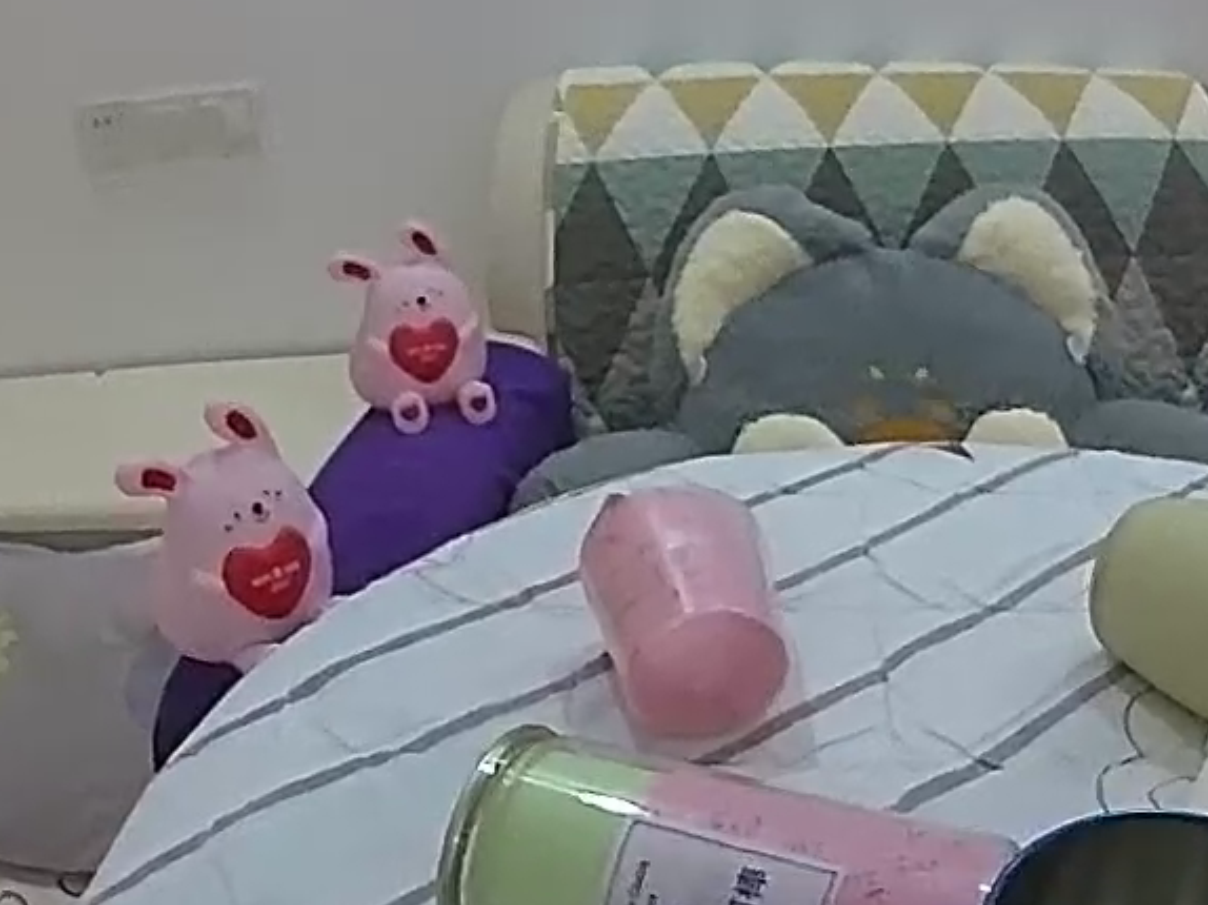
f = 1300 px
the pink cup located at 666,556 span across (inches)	2.3
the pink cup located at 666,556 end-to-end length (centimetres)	8.7
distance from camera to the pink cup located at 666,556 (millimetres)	422
